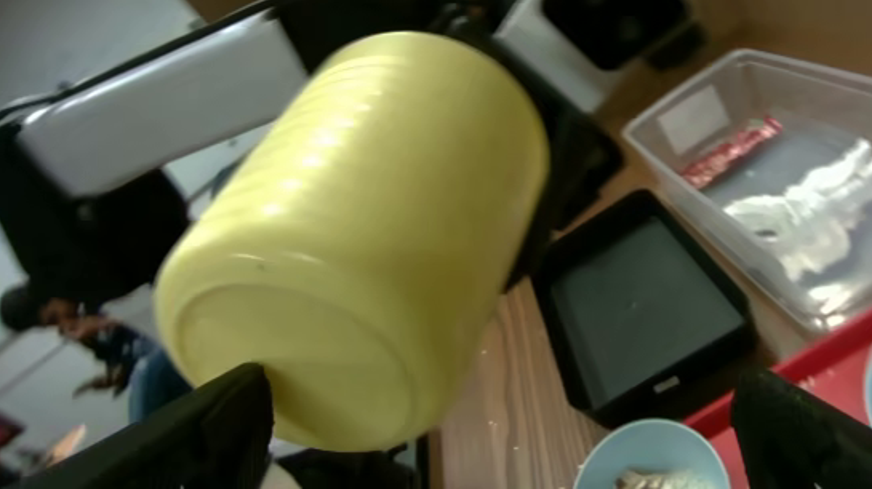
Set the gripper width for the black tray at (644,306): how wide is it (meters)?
~0.190 meters.
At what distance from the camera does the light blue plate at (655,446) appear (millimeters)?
~404 millimeters.
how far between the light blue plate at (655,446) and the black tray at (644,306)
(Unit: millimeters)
~172 millimeters.
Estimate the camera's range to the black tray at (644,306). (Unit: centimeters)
~55.4 centimeters.
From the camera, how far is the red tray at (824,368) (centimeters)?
~39.9 centimeters.
